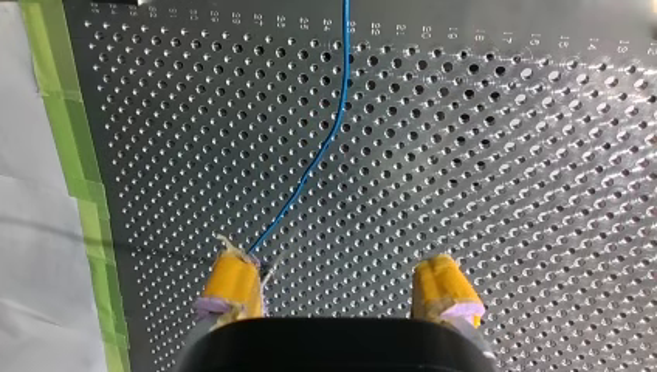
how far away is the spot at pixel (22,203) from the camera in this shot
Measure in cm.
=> approximately 58.1 centimeters
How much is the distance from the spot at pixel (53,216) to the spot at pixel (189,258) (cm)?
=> approximately 18.5 centimeters
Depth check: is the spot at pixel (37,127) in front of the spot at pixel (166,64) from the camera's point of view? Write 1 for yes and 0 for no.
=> 0
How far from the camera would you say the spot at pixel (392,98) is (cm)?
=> approximately 39.4 centimeters
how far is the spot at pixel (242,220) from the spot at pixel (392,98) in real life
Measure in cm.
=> approximately 20.8 centimeters
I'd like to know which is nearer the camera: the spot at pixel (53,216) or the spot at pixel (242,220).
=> the spot at pixel (242,220)
